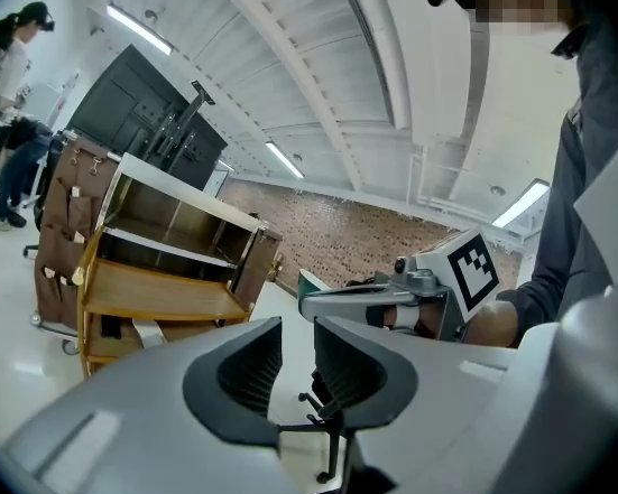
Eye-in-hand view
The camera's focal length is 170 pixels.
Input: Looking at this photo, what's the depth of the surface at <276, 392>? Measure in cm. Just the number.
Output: 107.2
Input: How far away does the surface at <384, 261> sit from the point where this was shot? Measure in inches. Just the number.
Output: 120.8
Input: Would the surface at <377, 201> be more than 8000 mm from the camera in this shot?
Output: No
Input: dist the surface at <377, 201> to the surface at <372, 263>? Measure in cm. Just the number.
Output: 133.9
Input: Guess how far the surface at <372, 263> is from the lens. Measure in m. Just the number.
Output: 3.155
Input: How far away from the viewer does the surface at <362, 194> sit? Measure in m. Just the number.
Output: 3.596
